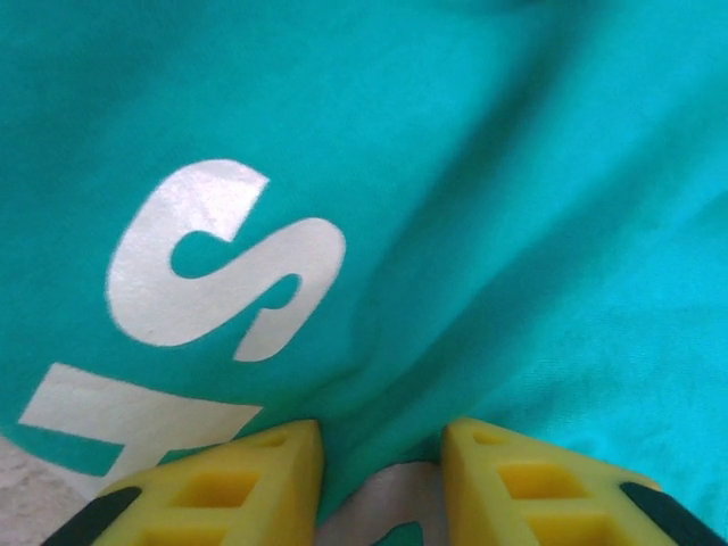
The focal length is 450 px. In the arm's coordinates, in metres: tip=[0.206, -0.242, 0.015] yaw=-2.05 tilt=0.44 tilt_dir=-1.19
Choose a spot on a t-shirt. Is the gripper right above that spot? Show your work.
T-shirt: at (382, 221)
Spot straight below the gripper: (375, 441)
Error right in the image ≈ -0.003 m
Error up in the image ≈ 0.046 m
Image right, in the arm's axes = (cos(yaw), sin(yaw)) = (cos(-2.05), sin(-2.05)) = (-0.461, -0.887)
Image up, in the arm's axes = (-sin(yaw), cos(yaw)) = (0.887, -0.461)
Move = error right × image right + error up × image up = -0.003 × (-0.461, -0.887) + 0.046 × (0.887, -0.461) = (0.042, -0.019) m
Target = tip + move = (0.206, -0.242) + (0.042, -0.019) = (0.248, -0.261) m
Length of the move = √(0.042² + (-0.019)²) = 0.046 m
Lined up (within 0.02 m)? 0.046 ≥ 0.02, so no
